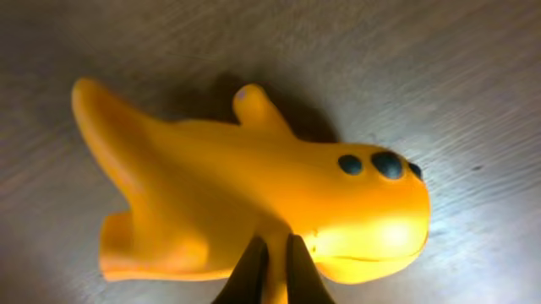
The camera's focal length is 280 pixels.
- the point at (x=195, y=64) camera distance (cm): 14
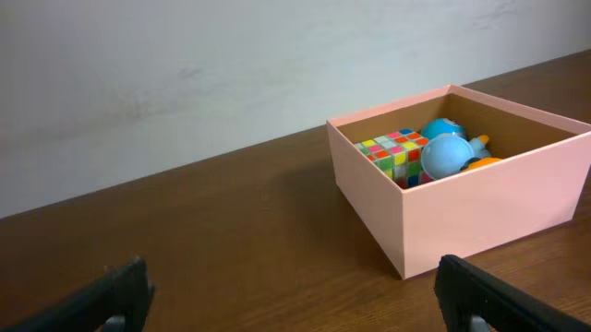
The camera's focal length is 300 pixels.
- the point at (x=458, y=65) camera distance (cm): 65
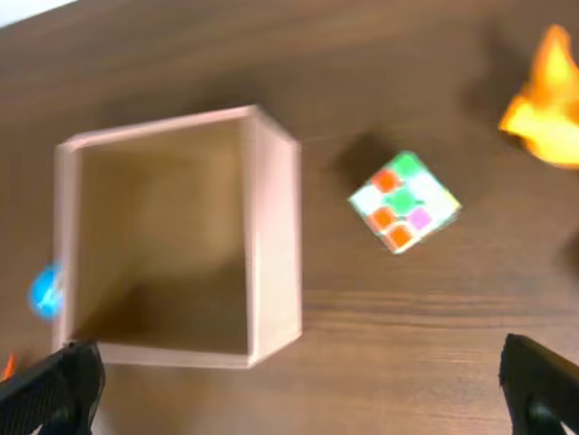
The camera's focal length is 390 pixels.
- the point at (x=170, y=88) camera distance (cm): 45
